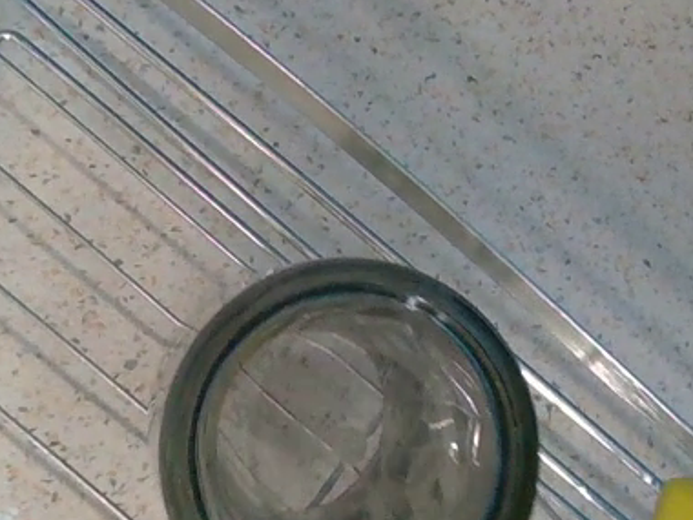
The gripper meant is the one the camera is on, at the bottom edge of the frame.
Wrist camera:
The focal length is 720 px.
* **gripper advance to level with the dish rack located at <2, 161>:** 19.1 centimetres
* **the dish rack located at <2, 161> left/right of gripper:** left
